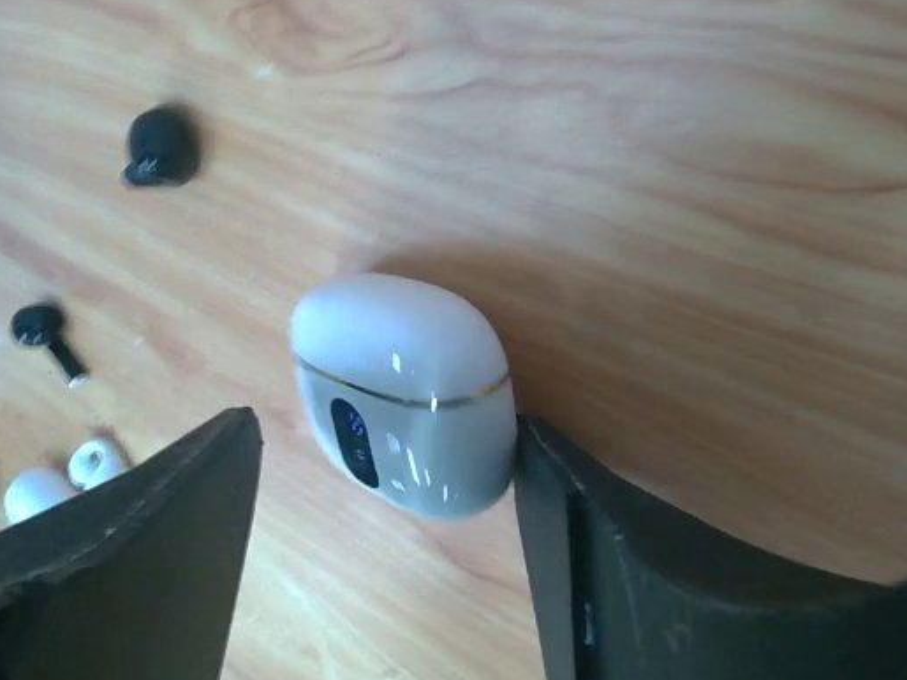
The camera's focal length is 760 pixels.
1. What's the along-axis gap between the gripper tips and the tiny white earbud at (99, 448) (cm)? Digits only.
6.1
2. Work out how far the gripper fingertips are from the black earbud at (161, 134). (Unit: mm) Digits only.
88
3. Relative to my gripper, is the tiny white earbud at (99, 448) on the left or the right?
left
